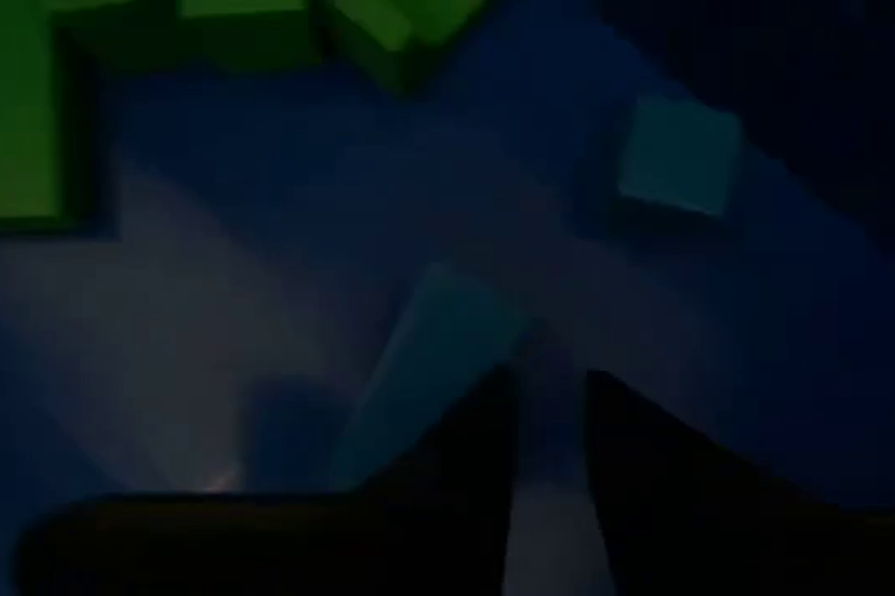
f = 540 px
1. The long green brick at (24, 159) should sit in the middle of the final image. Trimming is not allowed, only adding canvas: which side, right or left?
left
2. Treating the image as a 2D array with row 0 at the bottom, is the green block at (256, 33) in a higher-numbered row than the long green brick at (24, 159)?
yes
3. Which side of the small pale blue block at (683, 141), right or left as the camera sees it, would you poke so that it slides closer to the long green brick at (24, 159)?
right
